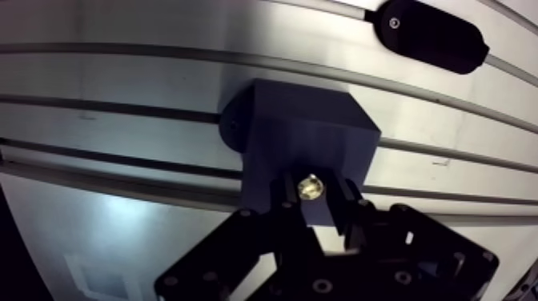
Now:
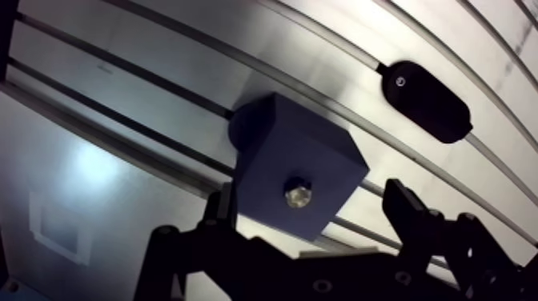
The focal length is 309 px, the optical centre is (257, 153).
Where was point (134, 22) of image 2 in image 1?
[95, 61]
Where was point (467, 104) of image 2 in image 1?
[475, 24]
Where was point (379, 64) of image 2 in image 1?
[365, 11]
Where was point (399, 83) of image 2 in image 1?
[393, 25]
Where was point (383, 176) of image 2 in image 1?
[409, 129]
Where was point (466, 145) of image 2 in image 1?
[488, 68]
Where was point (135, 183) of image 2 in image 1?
[158, 218]
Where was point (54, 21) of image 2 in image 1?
[23, 88]
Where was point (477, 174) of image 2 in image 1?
[508, 96]
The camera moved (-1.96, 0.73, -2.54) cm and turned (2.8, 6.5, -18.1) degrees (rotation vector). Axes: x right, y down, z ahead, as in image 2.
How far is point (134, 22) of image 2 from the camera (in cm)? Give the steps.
Match in image 1: (95, 61)
Lens distortion: too large to triangulate
Depth by eye ≈ 22.6 cm
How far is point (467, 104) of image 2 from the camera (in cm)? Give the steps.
Match in image 1: (475, 24)
Lens distortion: too large to triangulate
Depth by eye ≈ 24.4 cm
